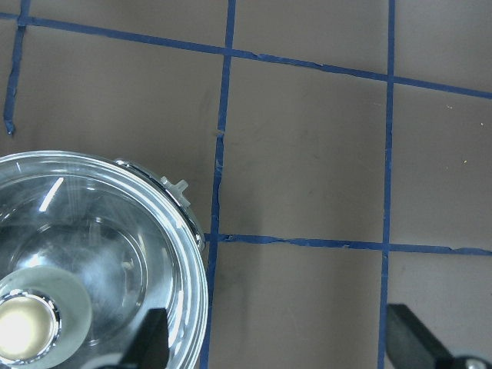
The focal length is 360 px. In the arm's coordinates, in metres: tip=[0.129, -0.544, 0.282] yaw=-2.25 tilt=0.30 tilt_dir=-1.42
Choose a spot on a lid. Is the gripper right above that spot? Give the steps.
Lid: at (101, 245)
Spot straight below the gripper: (212, 261)
Error right in the picture: about -0.122 m
Error up in the picture: about 0.024 m
Picture right, in the arm's axes = (cos(yaw), sin(yaw)) = (cos(-2.25), sin(-2.25)) = (-0.628, -0.778)
Picture up, in the arm's axes = (-sin(yaw), cos(yaw)) = (0.778, -0.628)
Move = error right * picture right + error up * picture up = -0.122 * (-0.628, -0.778) + 0.024 * (0.778, -0.628) = (0.095, 0.080) m
New position = tip + move = (0.129, -0.544) + (0.095, 0.080) = (0.224, -0.464) m
Length of the move = sqrt(0.095^2 + 0.080^2) = 0.124 m
Lined up (within 0.02 m)? 0.124 >= 0.02, so no
